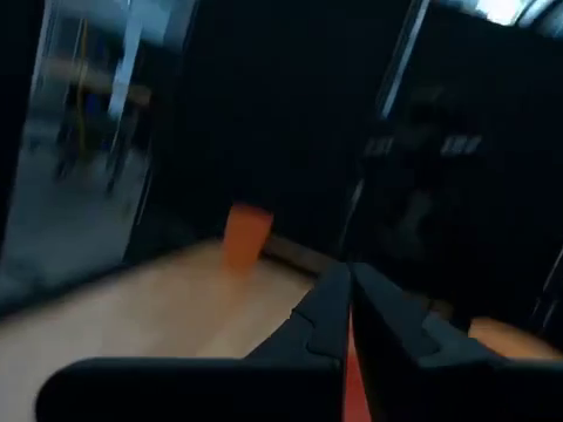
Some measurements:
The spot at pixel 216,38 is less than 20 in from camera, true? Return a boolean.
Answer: False
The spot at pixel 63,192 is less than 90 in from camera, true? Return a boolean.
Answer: False
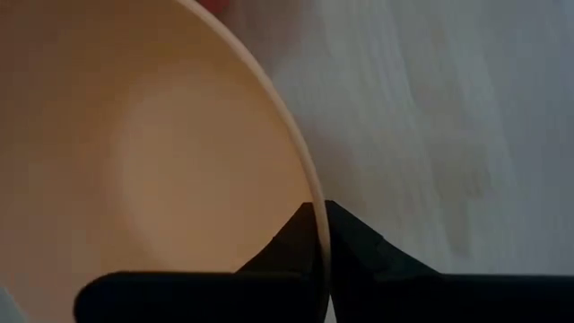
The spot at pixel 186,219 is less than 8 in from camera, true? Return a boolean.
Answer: True
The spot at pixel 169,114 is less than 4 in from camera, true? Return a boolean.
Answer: False
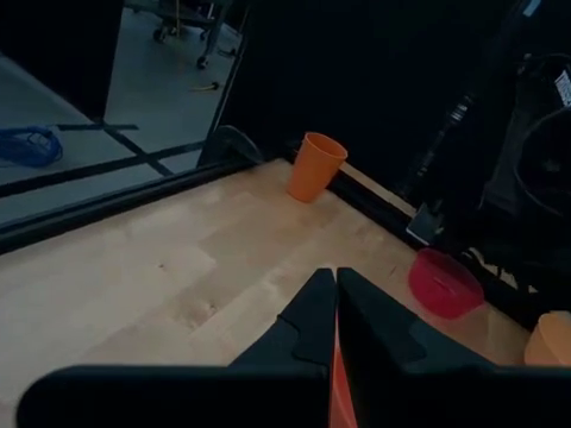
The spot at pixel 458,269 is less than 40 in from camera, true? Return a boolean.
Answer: True
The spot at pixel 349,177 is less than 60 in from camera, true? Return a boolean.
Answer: True
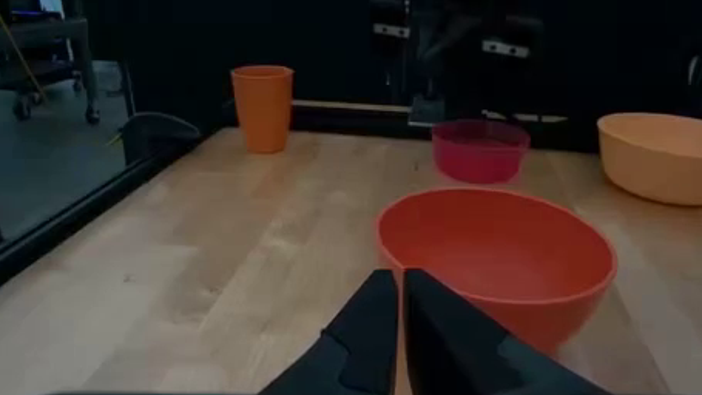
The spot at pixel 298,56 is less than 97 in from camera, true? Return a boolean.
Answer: True
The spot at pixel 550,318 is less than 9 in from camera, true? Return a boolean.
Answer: False
